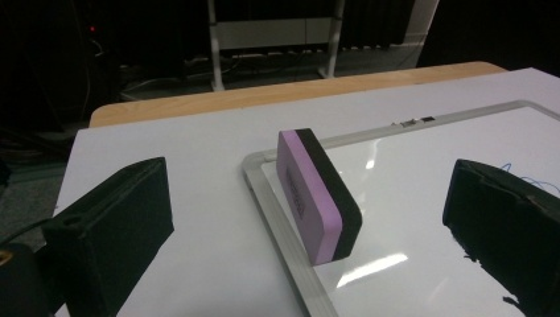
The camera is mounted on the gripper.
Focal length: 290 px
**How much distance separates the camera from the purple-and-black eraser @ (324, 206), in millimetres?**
Approximately 186 millimetres

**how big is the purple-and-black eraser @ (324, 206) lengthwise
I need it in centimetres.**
Approximately 10.9 centimetres

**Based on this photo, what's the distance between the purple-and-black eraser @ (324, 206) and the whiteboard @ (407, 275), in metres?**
Approximately 0.087 metres

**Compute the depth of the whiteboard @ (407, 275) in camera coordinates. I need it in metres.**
Approximately 0.207 metres

